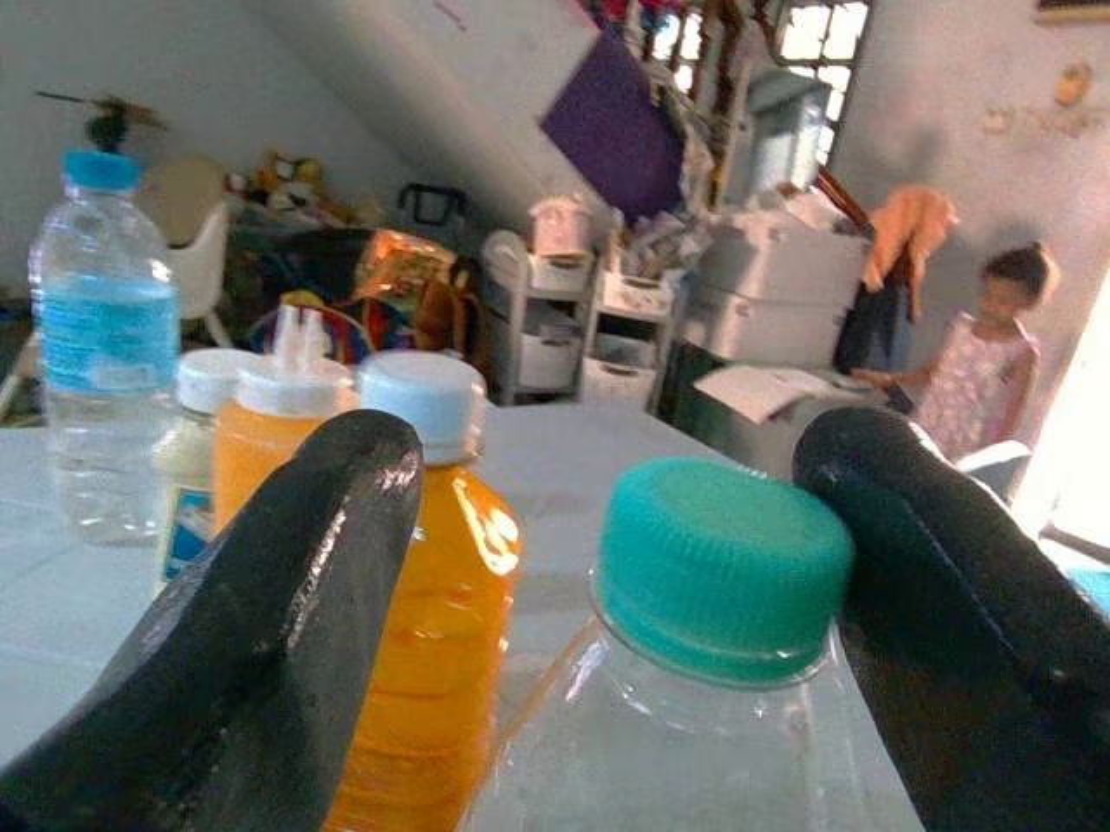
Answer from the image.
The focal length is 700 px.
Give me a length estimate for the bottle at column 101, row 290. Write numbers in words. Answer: twenty-three centimetres
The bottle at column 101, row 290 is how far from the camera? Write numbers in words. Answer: thirty-eight centimetres
